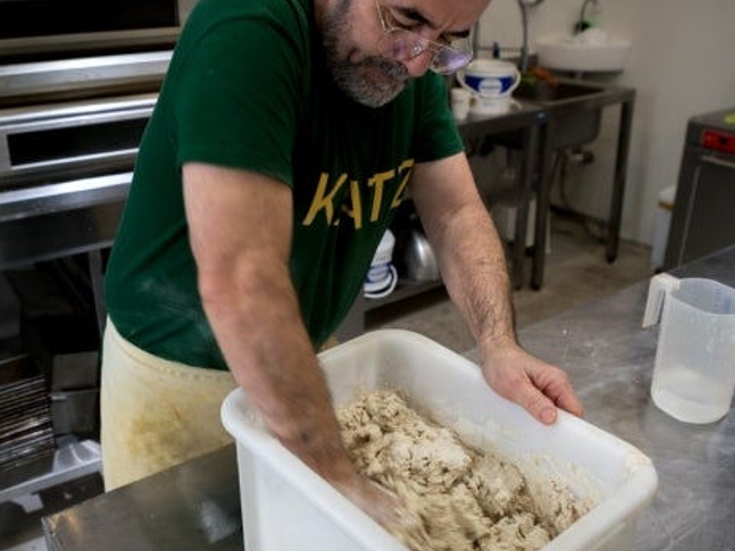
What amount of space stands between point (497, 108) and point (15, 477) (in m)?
2.11

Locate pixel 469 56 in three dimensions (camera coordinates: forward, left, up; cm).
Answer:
(101, -13, 29)

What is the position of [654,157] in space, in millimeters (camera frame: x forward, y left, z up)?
(3807, -1383, 570)

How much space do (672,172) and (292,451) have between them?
135 inches

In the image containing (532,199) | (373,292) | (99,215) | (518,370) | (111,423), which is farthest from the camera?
(532,199)

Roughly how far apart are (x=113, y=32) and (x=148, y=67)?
107 millimetres

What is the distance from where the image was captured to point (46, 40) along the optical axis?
1.61 m

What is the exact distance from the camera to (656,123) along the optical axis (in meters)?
3.75

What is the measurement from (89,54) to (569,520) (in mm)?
1415

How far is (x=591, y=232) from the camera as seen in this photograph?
13.4ft

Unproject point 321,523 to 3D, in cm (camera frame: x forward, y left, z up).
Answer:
(71, 4, -22)

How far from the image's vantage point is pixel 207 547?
2.91ft

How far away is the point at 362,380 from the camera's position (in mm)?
977

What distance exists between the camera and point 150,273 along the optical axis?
1.07m

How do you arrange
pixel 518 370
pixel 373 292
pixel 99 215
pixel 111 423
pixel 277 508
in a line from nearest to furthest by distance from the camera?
1. pixel 277 508
2. pixel 518 370
3. pixel 111 423
4. pixel 99 215
5. pixel 373 292

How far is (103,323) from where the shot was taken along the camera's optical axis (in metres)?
1.93

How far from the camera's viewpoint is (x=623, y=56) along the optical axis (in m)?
3.73

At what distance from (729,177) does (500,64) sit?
37.3 inches

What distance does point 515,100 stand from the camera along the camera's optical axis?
3226 mm

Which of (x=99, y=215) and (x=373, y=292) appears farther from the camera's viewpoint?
(x=373, y=292)

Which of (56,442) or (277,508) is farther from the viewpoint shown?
(56,442)

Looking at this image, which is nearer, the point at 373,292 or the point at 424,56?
the point at 424,56

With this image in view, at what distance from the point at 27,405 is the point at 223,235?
1367 mm
